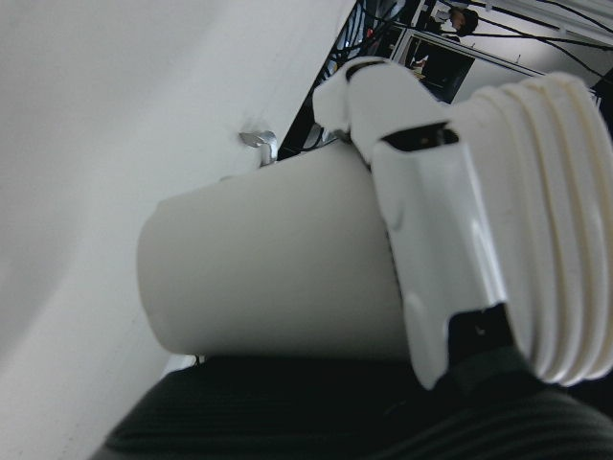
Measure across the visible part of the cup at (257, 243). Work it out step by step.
Actual size ≈ 5.2 cm
Opposite edges: (242, 174), (283, 355)
Size in the image = √((283 - 242)² + (355 - 174)²) = 186 px
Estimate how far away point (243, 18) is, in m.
0.332
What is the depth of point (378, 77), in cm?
10.5
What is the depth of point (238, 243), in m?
0.115
